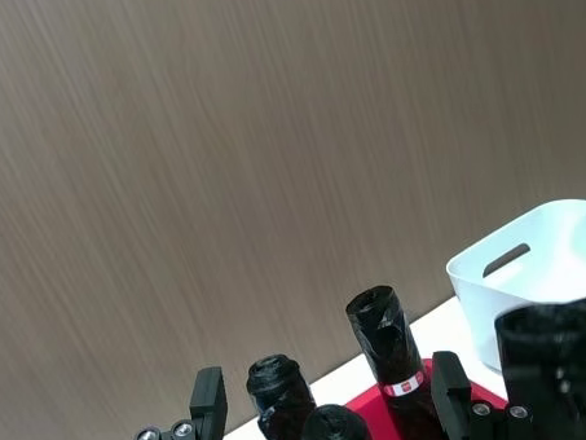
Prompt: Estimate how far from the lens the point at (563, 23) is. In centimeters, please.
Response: Somewhere near 68.2cm.

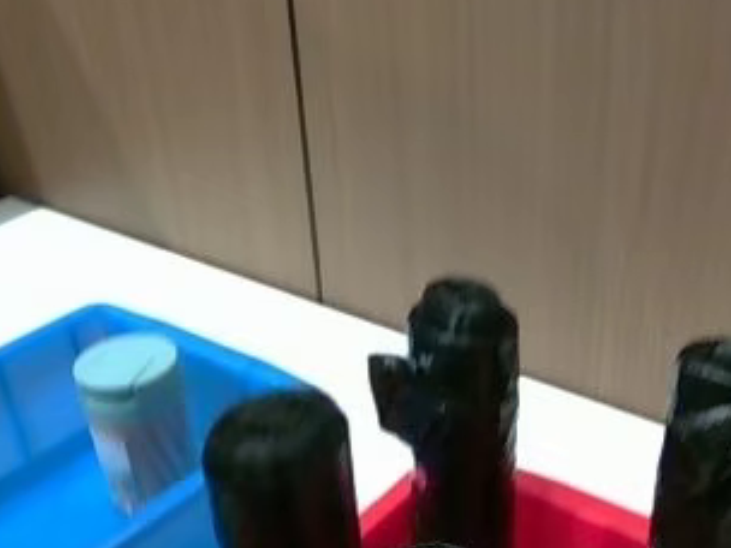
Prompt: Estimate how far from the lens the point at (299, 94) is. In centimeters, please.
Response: Somewhere near 60.9cm.

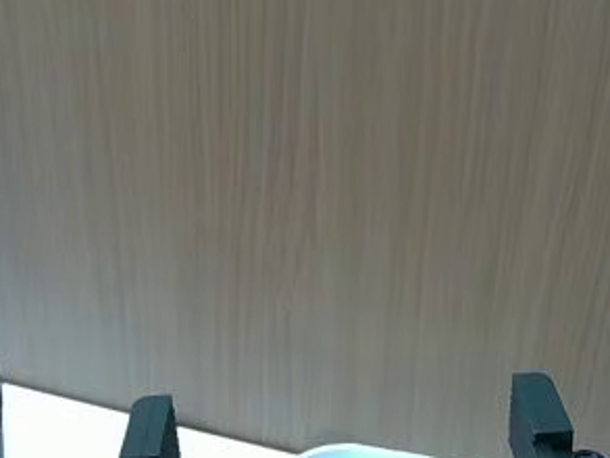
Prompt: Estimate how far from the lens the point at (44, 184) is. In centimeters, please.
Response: Somewhere near 47.5cm.

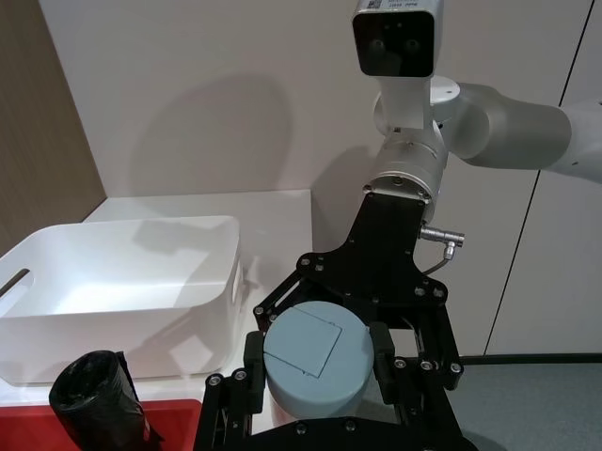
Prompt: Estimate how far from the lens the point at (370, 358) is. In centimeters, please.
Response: Somewhere near 16.6cm.

